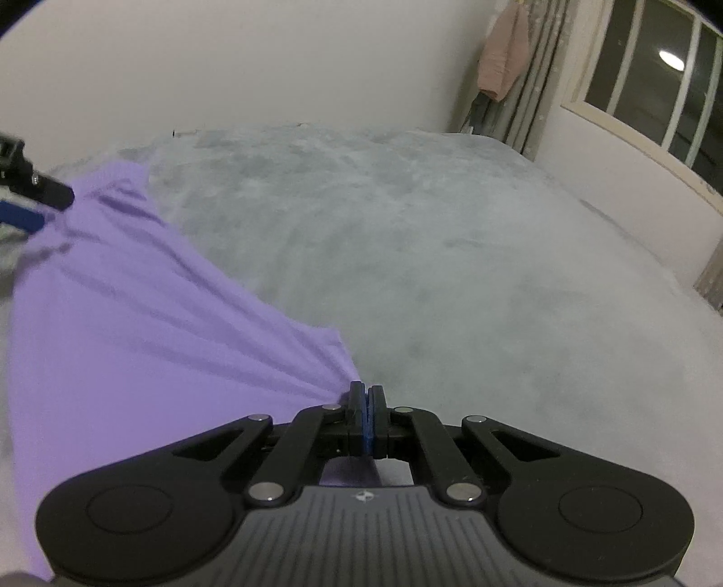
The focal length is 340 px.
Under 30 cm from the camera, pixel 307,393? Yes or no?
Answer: yes
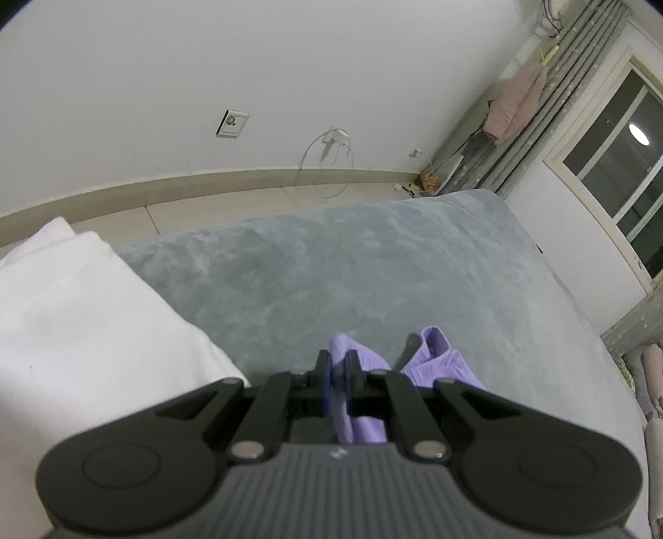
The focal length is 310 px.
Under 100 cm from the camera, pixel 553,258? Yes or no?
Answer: no
